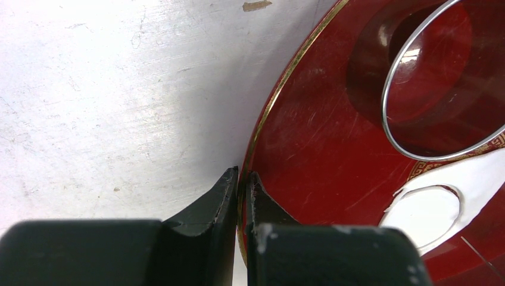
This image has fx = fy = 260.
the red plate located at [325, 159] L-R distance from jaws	0.049 meters right
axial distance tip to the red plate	0.009 meters
